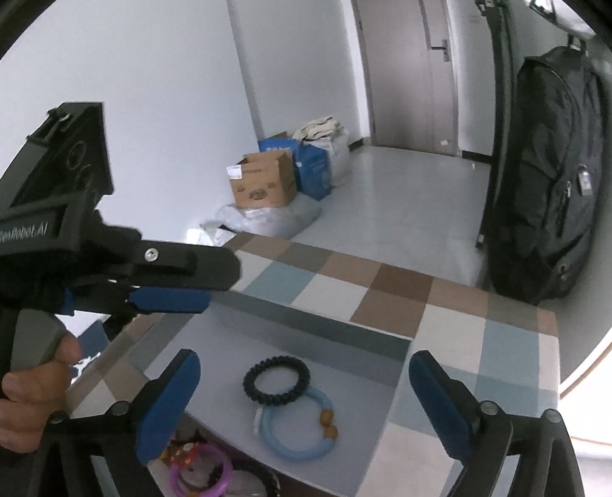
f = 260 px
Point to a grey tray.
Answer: (324, 326)
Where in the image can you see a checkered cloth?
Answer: (447, 322)
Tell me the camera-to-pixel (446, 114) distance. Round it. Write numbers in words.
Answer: one hundred eighty-one centimetres
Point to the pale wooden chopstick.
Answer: not in frame
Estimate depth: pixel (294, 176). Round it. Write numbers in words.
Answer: one hundred twenty-two centimetres
